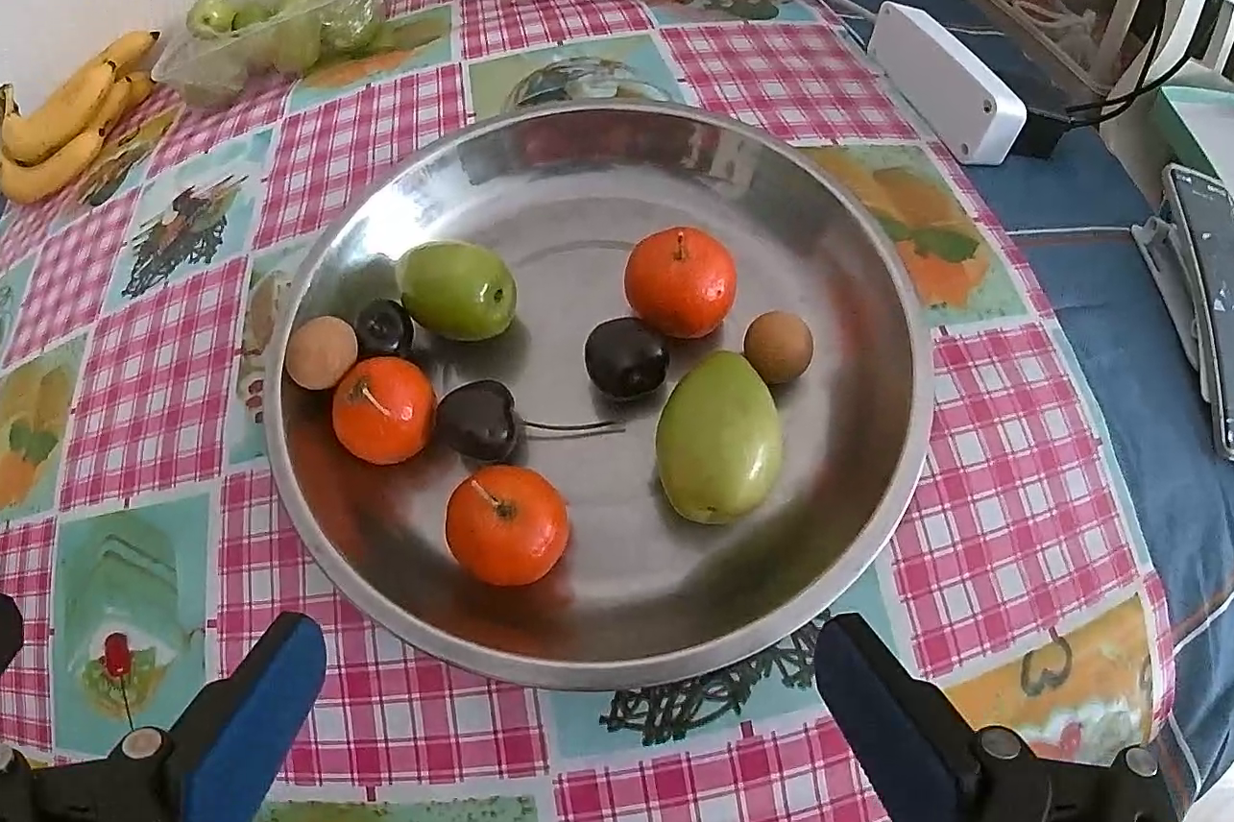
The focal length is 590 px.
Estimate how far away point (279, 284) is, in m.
0.25
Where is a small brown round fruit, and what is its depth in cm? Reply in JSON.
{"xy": [779, 343], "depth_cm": 18.8}
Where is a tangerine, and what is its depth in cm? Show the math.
Position in the image: (507, 520)
Edges: (445, 525), (568, 525)
Span in pixels = 568 - 445 = 123 px
True span ≈ 3.7 cm
Depth = focal length · true span / span in pixels = 590 · 3.7 / 123 = 17.7 cm
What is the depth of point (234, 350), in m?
0.24
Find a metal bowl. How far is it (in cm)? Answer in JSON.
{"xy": [651, 594], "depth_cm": 17.8}
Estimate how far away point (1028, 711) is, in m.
0.14
